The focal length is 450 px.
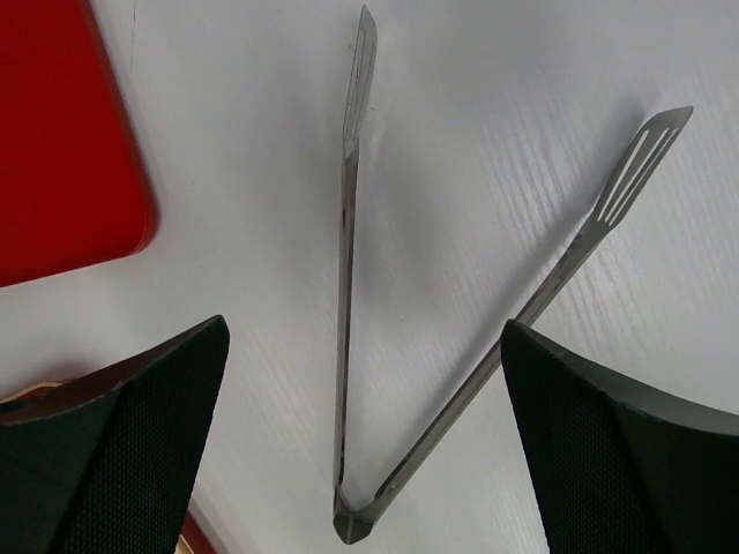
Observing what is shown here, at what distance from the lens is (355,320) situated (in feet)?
0.807

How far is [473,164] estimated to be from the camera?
0.722 ft

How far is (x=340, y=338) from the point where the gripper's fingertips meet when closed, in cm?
10.2

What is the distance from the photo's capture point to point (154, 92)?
0.759ft

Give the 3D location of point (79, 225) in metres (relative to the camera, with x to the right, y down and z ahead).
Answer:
(-0.163, -0.028, 0.250)

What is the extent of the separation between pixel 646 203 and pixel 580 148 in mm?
42

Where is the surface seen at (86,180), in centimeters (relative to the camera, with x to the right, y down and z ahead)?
(-15.5, -5.2, 24.3)

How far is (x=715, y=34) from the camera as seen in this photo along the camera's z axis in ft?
0.641

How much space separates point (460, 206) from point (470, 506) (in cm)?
17.5

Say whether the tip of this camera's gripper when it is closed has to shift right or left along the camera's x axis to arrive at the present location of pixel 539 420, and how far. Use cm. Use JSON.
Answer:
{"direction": "right", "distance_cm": 4.7}

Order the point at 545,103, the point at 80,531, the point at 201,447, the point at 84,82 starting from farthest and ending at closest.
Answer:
the point at 84,82
the point at 545,103
the point at 201,447
the point at 80,531

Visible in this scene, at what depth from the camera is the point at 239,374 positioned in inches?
10.34

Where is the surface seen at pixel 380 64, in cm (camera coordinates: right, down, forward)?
(0.4, -10.1, 21.5)

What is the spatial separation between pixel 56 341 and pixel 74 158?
0.370 ft

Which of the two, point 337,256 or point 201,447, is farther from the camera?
point 337,256

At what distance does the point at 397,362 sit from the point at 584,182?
0.432 ft

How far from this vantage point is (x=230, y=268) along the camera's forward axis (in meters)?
0.248

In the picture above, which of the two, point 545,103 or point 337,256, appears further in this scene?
point 337,256

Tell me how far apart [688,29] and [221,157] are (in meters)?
0.225

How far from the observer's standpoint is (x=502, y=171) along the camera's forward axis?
0.219 m

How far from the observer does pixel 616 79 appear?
8.03 inches

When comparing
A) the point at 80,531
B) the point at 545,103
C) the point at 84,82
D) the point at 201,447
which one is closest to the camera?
the point at 80,531

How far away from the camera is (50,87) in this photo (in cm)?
23.3

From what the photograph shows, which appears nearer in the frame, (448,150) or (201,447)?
(201,447)

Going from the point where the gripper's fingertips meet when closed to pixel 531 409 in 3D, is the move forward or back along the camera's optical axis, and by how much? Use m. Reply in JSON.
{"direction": "back", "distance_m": 0.026}

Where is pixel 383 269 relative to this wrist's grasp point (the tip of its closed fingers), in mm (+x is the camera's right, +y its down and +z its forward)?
(9, -22, 88)

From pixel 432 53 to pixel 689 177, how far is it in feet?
0.438
